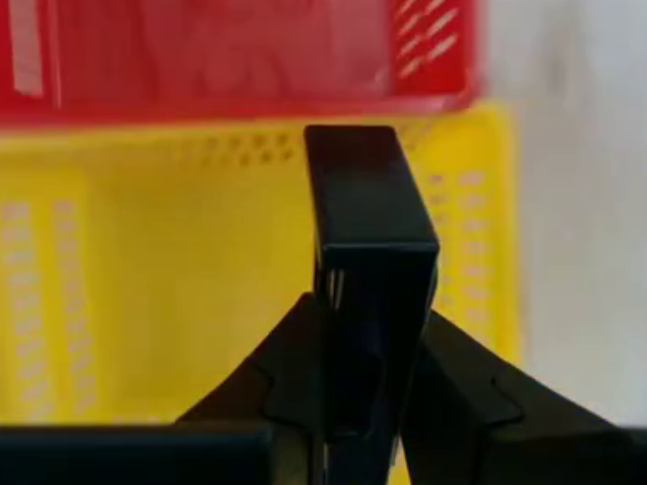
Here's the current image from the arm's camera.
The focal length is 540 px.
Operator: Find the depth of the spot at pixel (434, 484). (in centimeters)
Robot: 7.8 cm
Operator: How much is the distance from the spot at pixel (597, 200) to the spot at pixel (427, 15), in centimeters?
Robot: 10.0 cm
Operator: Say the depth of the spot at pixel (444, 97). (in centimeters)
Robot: 14.3 cm
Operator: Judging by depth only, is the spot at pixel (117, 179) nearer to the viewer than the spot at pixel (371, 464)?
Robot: no
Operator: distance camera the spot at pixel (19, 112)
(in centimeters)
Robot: 14.1 cm
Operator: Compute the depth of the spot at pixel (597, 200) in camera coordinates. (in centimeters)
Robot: 20.8 cm
